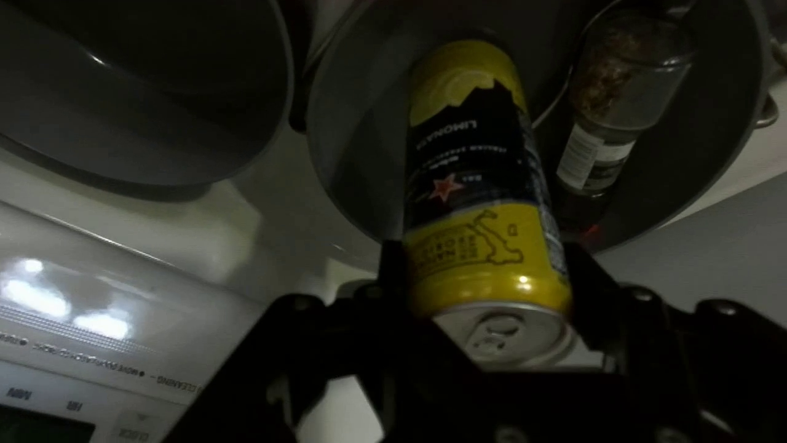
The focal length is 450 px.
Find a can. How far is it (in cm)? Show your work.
Position in the image: (474, 172)
Edge pixels: (404, 222), (548, 194)
Size in the image = sqrt((548 - 404)**2 + (222 - 194)**2) = 147 px
Actual size ~ 5.1 cm
Distance from the camera = focal length * actual size / size in the image = 450 * 5.1 / 147 = 15.6 cm
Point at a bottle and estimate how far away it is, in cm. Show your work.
Position in the image: (609, 116)
Edge pixels: (569, 85), (659, 119)
Size in the image = sqrt((659 - 569)**2 + (119 - 85)**2) = 96 px
Actual size ~ 4.1 cm
Distance from the camera = focal length * actual size / size in the image = 450 * 4.1 / 96 = 19.2 cm
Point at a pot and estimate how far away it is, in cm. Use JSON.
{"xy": [142, 147], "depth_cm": 25.3}
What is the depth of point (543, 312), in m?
0.129
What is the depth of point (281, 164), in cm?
31.7
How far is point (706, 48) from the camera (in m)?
0.192
